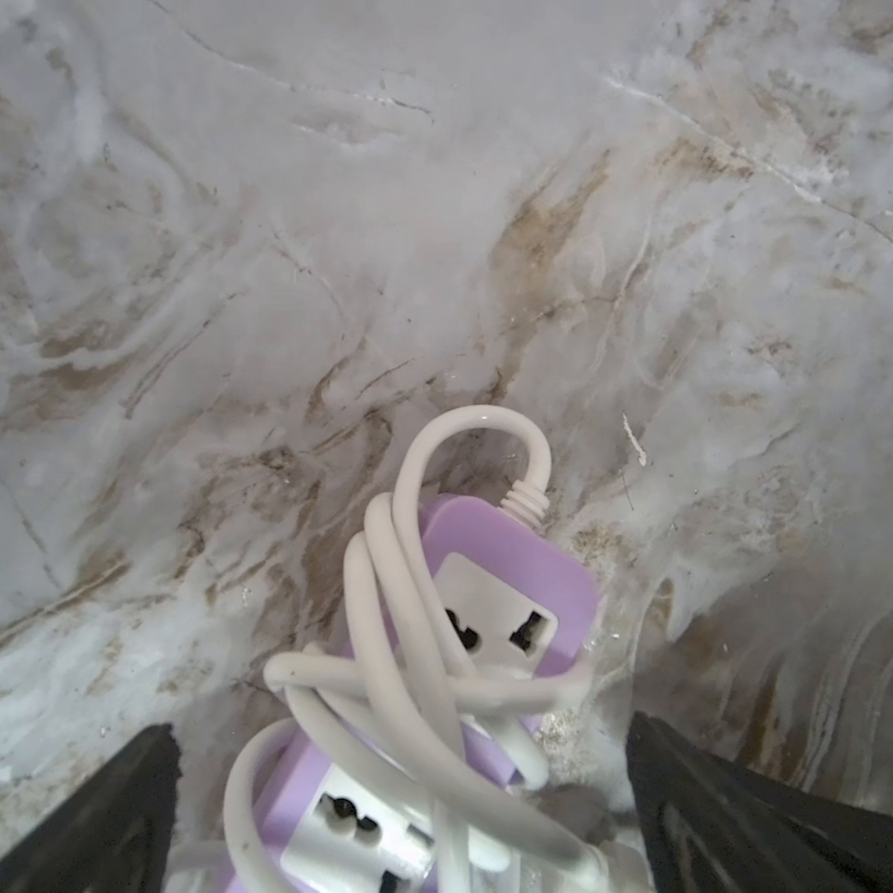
How far to the left or right of where the gripper is pointing is the power strip? Use a full sentence.
With respect to the gripper tips, the lateral displacement of the power strip is 0.017 meters to the left.
What's the forward offset of the power strip from the fingertips along the tool axis? Use a full sentence.
The approach depth from the fingertips to the power strip is about 0.015 meters.
How much up-down offset separates the power strip from the TCP's approach line in the tool frame? Use a full sentence.
From the hand camera's perspective, the power strip is offset from the gripper centerline by 0.057 meters down.
